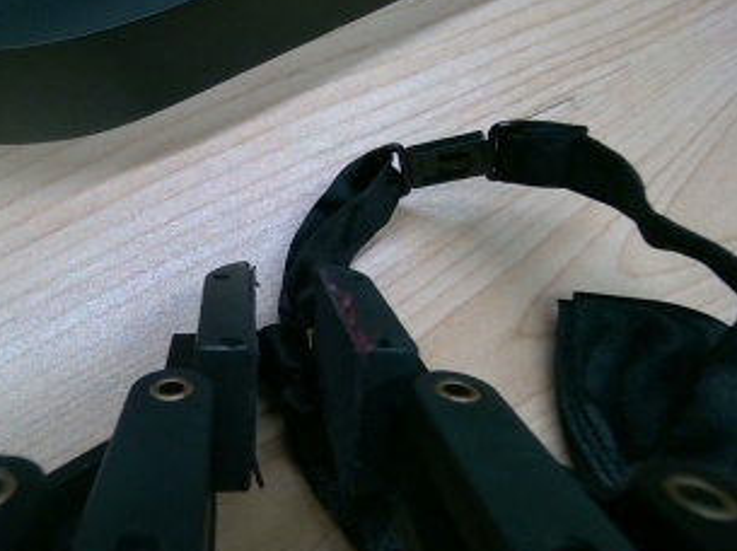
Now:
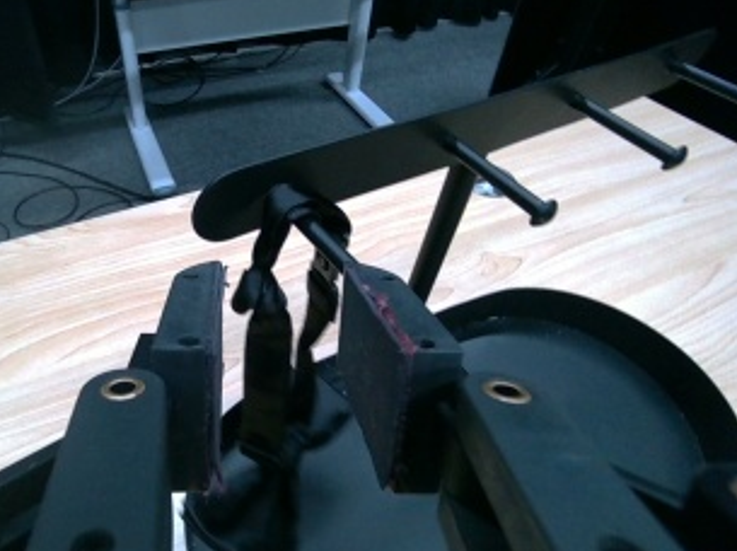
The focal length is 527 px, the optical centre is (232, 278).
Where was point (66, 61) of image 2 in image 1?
out of view
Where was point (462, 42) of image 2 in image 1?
out of view
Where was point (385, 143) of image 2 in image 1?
moved
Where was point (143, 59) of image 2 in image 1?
out of view
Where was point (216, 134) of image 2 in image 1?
out of view
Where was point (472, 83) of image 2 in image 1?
out of view
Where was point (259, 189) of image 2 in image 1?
moved
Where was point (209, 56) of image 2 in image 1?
out of view
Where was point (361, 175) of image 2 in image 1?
moved
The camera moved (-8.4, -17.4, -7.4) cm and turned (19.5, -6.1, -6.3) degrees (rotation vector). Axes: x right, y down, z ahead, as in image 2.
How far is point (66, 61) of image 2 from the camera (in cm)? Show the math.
Same point in image 1: out of view, so can't triangulate
Depth ≈ 170.6 cm
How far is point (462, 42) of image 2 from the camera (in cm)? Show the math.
Same point in image 1: out of view, so can't triangulate
Depth ≈ 205.4 cm
